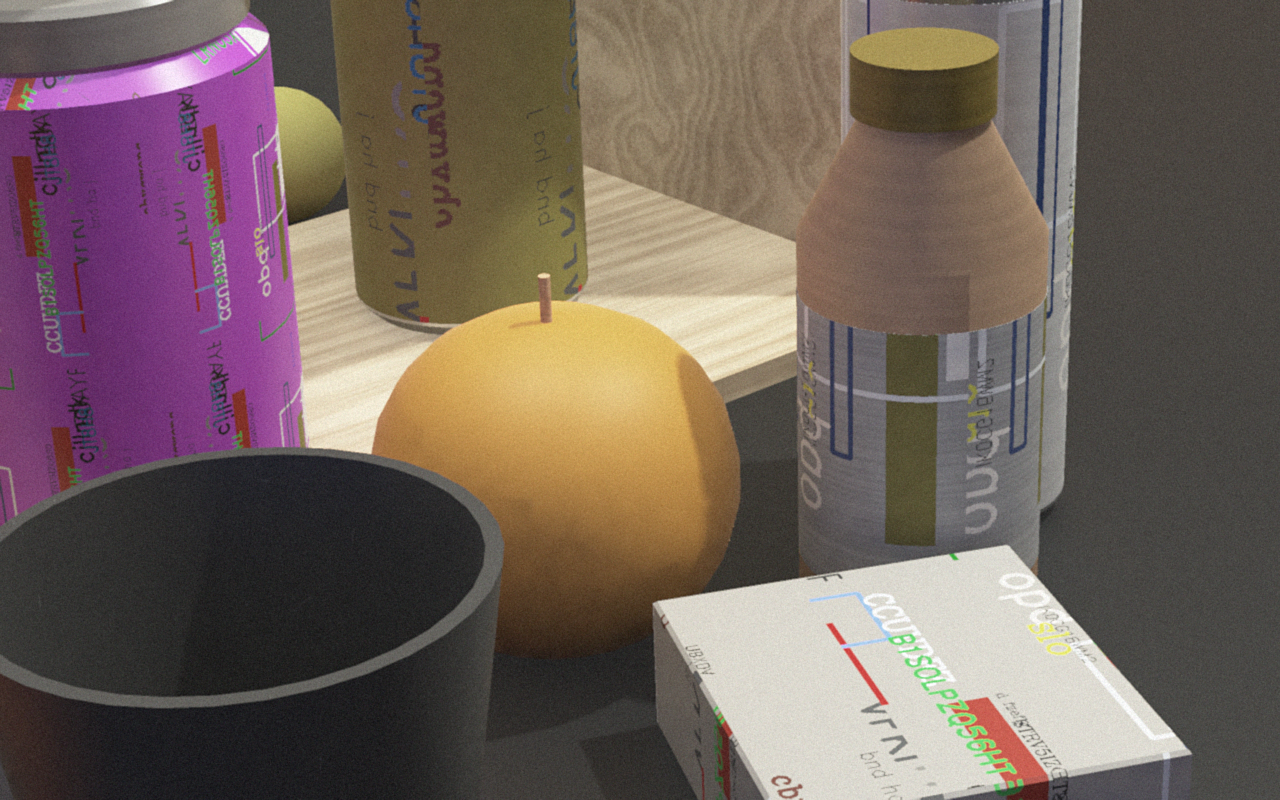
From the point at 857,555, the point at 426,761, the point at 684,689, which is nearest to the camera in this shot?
the point at 426,761

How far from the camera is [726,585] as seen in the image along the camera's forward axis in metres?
0.571

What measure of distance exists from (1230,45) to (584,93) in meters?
0.277

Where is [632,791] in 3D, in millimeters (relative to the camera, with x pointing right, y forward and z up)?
(-1, 495, -77)

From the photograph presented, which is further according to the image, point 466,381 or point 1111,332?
point 1111,332

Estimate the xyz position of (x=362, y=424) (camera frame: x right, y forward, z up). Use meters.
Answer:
(-0.071, 0.640, -0.006)

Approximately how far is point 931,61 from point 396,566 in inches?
6.05

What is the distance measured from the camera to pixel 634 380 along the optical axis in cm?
51.2

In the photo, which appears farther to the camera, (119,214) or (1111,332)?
(1111,332)

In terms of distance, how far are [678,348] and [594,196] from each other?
0.867ft

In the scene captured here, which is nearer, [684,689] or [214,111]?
[684,689]

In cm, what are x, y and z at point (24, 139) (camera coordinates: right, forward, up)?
(-13.0, 53.1, 5.5)

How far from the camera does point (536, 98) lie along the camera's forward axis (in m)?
0.668

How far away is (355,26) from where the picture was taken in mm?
662

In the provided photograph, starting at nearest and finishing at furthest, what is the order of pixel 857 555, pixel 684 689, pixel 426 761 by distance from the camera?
pixel 426 761
pixel 684 689
pixel 857 555

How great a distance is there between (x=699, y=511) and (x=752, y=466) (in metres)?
0.112

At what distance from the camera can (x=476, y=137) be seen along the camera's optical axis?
66.4 centimetres

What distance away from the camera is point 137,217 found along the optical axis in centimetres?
54.3

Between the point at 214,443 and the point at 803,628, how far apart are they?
6.13 inches

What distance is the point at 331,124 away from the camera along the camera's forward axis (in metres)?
0.786

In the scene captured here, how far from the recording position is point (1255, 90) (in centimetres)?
89.0

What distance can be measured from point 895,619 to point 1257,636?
96 millimetres

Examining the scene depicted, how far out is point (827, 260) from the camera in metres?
0.509
